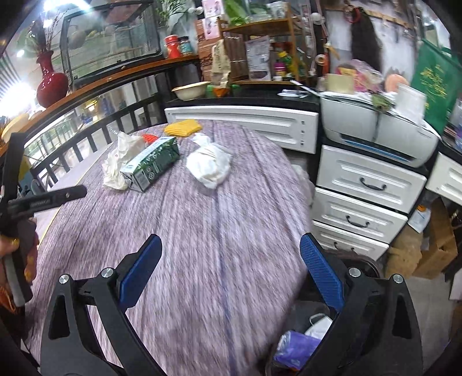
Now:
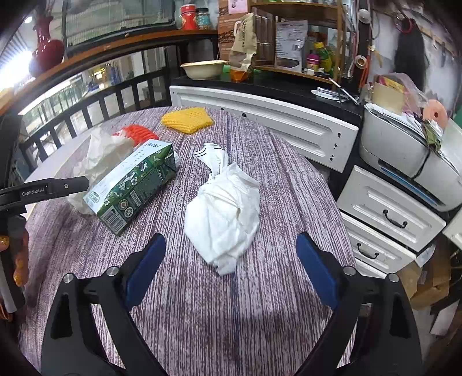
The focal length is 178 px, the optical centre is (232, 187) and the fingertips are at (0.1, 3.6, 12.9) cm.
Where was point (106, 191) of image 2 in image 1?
[138, 162]
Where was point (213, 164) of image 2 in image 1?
[202, 142]
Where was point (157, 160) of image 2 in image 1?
[168, 145]
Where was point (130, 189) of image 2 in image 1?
[153, 160]
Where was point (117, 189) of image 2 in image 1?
[145, 160]
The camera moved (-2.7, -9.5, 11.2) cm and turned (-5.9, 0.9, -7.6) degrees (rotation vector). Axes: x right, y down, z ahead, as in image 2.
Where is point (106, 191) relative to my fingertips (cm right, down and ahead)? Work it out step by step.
Same point in image 1: (138, 162)
Lens distortion: too large to triangulate
Depth by eye ≈ 14.8 cm
Right of the camera ≈ -12.7 cm
Down from the camera ≈ 0.4 cm
Offset = (right, down, depth) − fingertips = (-12.7, 0.4, 14.8) − (0.1, 3.6, 12.9) = (-12.8, -3.2, 1.9) cm
Between the fingers? no
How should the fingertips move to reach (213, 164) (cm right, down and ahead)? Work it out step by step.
Same point in image 1: (202, 142)
Lens distortion: small
Without the rotation = (202, 142) rotated by (5.9, -0.9, 7.6) degrees = (206, 118)
Shift in y = 118 − 164 = -46 px
Pixels from centre = 118 − 187 = -69 px
Depth = (focal length × move down − pixels from centre × move ahead) ÷ shift = (178 × (-9.5) − (-69) × 11.2) ÷ (-46) = (-1691 − (-772.8)) ÷ (-46) = -918.2 ÷ (-46) = 20.0 cm
Right of the camera = (x − centre x) × depth ÷ focal length = (213 − 232) × 20.0 ÷ 178 = -2.1 cm
Down from the camera = (y − centre y) × depth ÷ focal length = (164 − 187) × 20.0 ÷ 178 = -2.6 cm
Offset = (right, down, depth) − fingertips = (-2.1, -2.6, 20.0) − (0.1, 3.6, 12.9) = (-2.2, -6.2, 7.1) cm
Between the fingers? no
